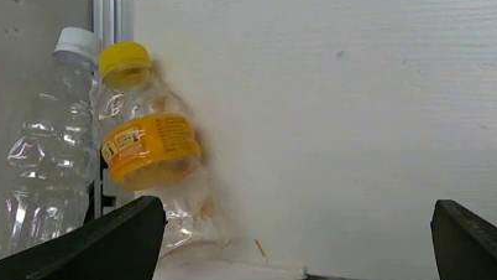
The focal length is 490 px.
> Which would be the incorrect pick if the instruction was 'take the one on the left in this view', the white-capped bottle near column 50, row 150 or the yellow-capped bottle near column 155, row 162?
the yellow-capped bottle
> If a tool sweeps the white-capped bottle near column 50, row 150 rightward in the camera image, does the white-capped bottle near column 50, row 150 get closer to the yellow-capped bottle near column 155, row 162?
yes
